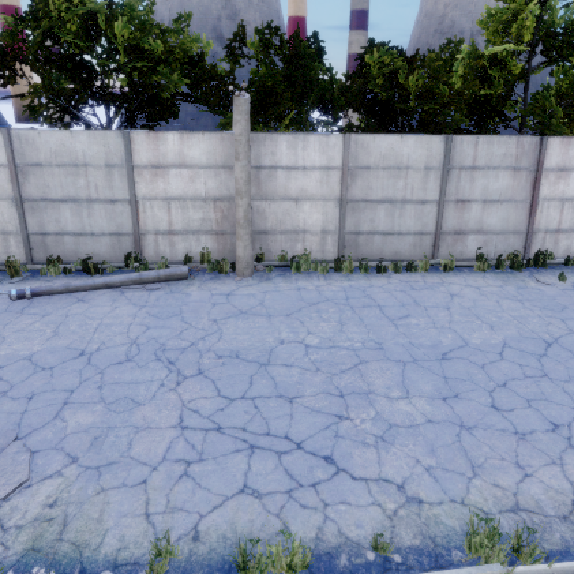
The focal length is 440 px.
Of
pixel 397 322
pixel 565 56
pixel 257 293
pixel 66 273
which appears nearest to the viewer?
pixel 397 322

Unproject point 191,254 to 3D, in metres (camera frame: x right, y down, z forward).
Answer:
(-2.77, -1.00, 12.74)

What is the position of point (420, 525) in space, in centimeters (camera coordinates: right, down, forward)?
(148, 261, 500)

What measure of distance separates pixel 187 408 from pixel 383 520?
323 centimetres

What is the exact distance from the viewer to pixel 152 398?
704 centimetres

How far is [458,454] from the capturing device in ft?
19.6

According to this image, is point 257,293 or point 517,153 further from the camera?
point 517,153

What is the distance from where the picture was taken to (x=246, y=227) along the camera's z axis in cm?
1132

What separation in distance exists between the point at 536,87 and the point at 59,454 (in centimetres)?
8686

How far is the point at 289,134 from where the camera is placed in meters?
11.6

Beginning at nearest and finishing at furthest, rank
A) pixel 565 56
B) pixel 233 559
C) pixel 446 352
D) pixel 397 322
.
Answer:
pixel 233 559 < pixel 446 352 < pixel 397 322 < pixel 565 56

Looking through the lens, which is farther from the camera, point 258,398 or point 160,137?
point 160,137

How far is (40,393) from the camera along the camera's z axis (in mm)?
7157

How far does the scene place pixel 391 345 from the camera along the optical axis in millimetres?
8584

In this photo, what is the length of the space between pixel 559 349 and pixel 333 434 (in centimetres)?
519

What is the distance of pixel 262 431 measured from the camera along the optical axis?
6367mm

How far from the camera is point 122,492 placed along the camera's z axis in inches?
213

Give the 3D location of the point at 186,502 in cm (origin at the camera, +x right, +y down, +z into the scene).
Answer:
(-116, 246, 529)

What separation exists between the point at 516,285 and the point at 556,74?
693 cm

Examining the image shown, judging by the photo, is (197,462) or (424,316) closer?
(197,462)

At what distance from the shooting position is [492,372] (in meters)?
7.74

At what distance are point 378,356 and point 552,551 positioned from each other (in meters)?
3.94

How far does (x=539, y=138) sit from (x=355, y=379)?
9632mm
